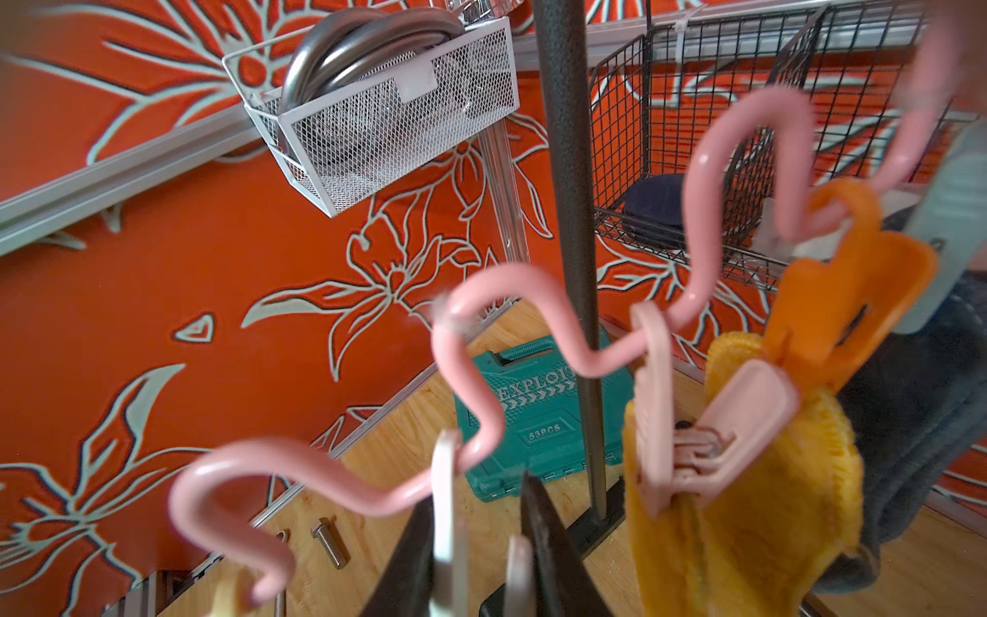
Q1. How far are the tips of the gripper jaws from the pale plastic clothes-peg located at x=446, y=508? Round it. Write numbers in words.
A1. two centimetres

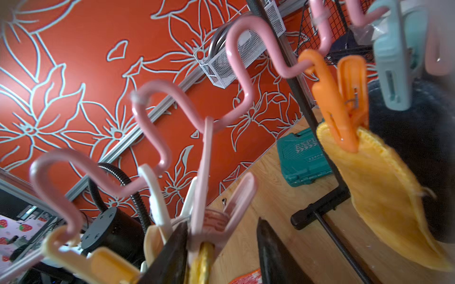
Q2. How far are the tips of the gripper jaws from the pink peg located at x=240, y=196? Round it. Write numbers in words.
A2. two centimetres

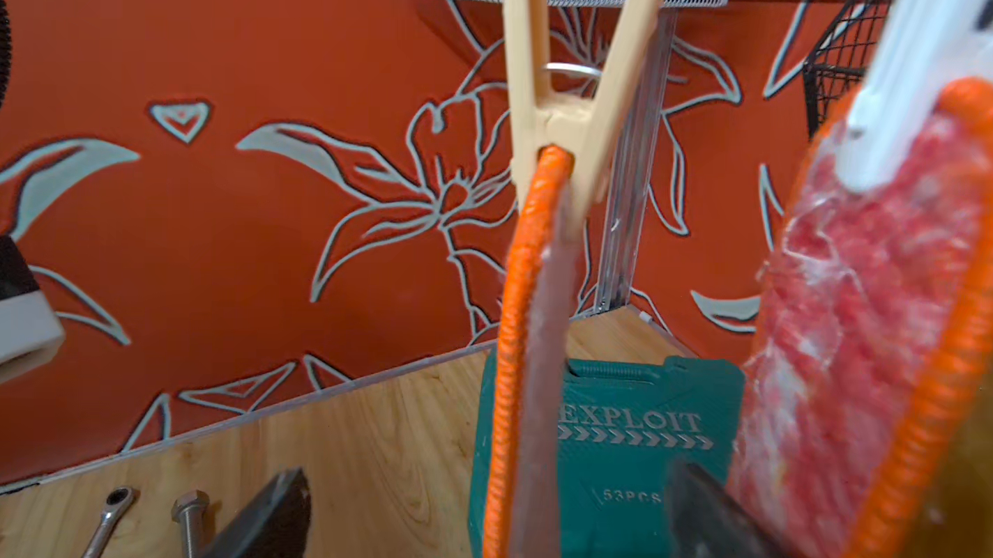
Q3. How far are the tips of the gripper jaws from the wrench located at x=94, y=554? Round it. Write numbers in words.
A3. forty centimetres

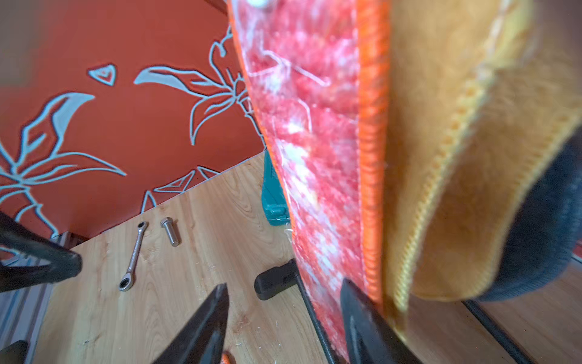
Q4. How far are the tips of the gripper jaws from the small wrench? Round it. Write numbers in words.
A4. forty-two centimetres

